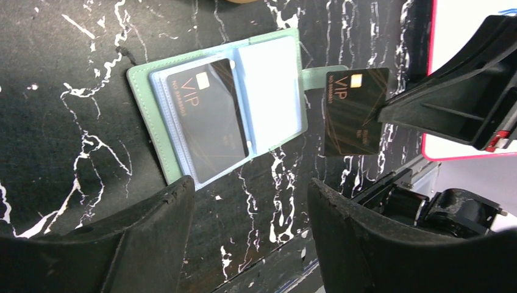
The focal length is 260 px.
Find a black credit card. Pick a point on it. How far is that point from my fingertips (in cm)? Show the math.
Where the fingertips would meet: at (249, 180), depth ≈ 14.9 cm
Black credit card: at (202, 85), depth ≈ 19.0 cm
Ahead = object depth − fingertip depth = 19.0 − 14.9 = 4.1 cm
Right of the fingertips ≈ -3.5 cm
Down from the fingertips ≈ -6.3 cm
Straight-line distance = √(ahead² + right² + down²) = √(4.1² + (-3.5)² + (-6.3)²) = 8.3 cm
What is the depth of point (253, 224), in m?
0.28
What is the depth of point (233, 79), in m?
0.21
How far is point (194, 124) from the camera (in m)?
0.19
